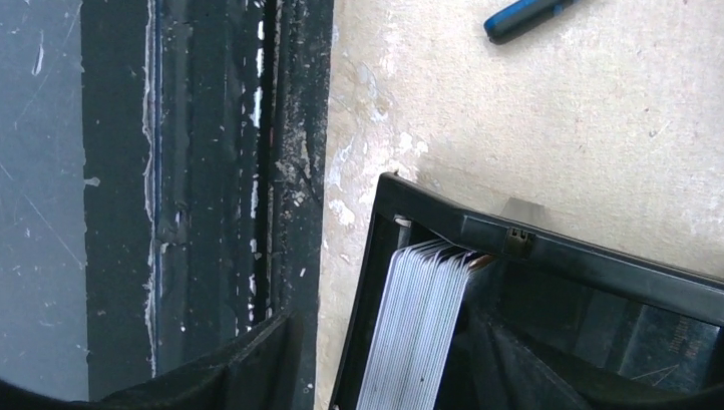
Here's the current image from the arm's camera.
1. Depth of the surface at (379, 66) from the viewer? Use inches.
Estimated at 7.8 inches.
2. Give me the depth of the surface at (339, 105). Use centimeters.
It's 20.7 centimeters away.
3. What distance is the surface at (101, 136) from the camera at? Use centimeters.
That's 25.1 centimeters.
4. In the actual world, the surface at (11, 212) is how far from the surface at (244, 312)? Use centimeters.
Looks like 17.2 centimeters.
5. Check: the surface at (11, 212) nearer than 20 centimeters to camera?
No.
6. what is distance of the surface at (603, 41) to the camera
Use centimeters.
Estimated at 16.5 centimeters.
